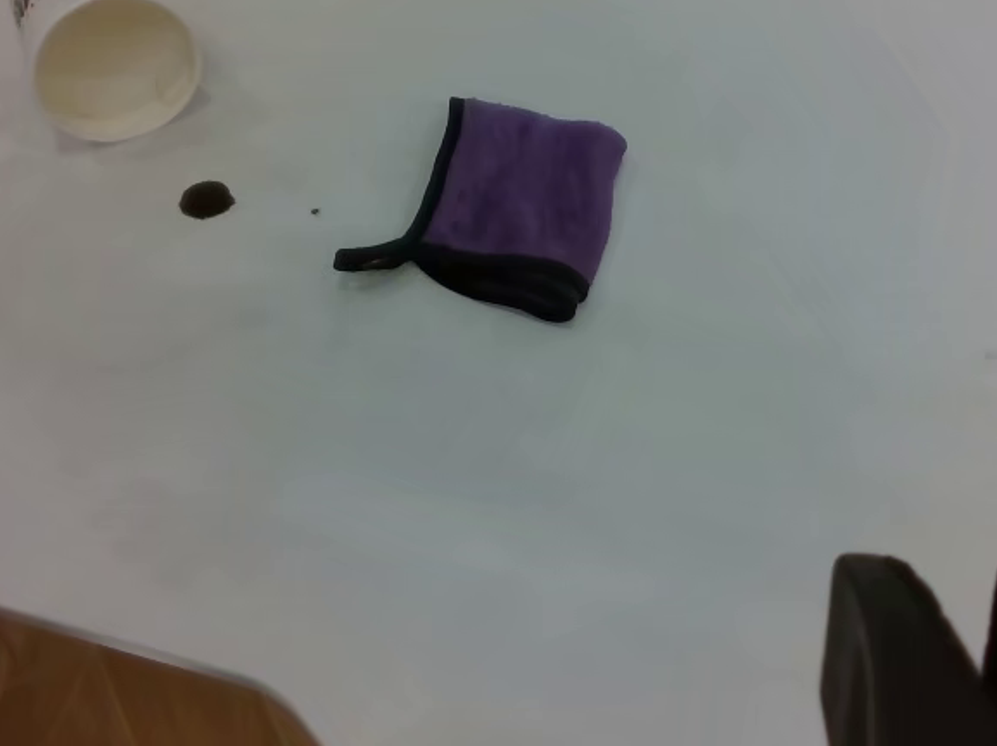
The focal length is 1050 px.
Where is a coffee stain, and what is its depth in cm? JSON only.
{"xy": [206, 201], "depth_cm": 57.6}
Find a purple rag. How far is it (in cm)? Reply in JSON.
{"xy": [517, 202], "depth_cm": 57.5}
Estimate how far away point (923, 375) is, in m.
0.551
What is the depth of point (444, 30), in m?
0.660
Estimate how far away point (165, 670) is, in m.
0.448
